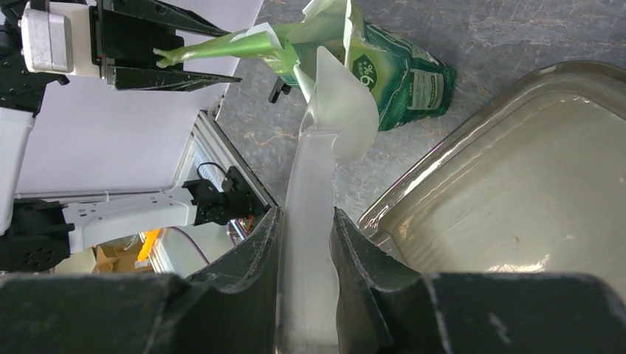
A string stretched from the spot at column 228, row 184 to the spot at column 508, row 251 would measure 58.1 cm.
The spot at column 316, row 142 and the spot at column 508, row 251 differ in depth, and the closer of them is the spot at column 316, row 142.
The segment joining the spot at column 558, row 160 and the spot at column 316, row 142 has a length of 32.4 cm.
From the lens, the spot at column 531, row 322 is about 3.1 cm away.
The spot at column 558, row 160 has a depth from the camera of 34.7 cm.
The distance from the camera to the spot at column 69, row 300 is 3.3 cm.
